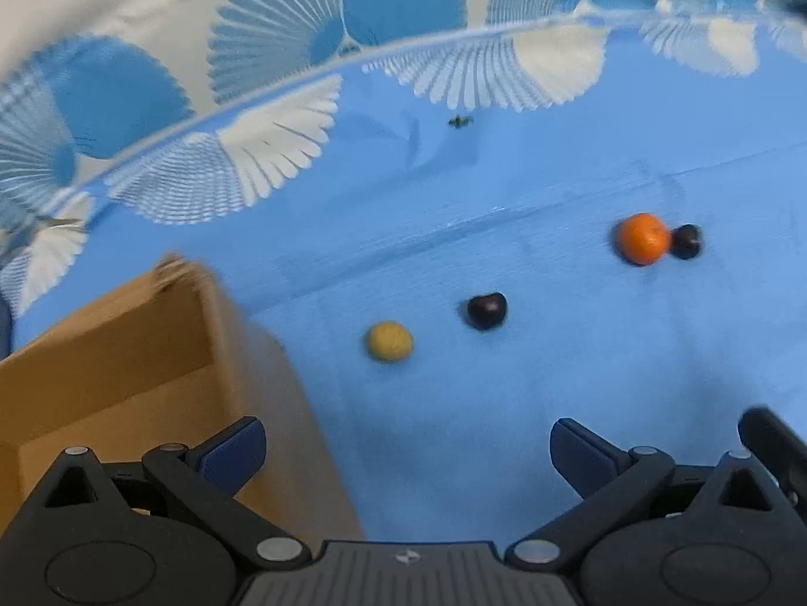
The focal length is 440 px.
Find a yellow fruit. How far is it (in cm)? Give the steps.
Position in the image: (388, 341)
Opposite edges: (365, 342), (413, 342)
Apparent size = 413 - 365 = 48 px
Physical size: about 3.1 cm
Depth = focal length * physical size / apparent size = 440 * 3.1 / 48 = 28.4 cm
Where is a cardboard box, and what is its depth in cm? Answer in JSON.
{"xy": [128, 346], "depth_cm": 21.0}
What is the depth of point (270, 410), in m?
0.190
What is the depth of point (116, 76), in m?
0.296
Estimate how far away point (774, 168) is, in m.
0.313
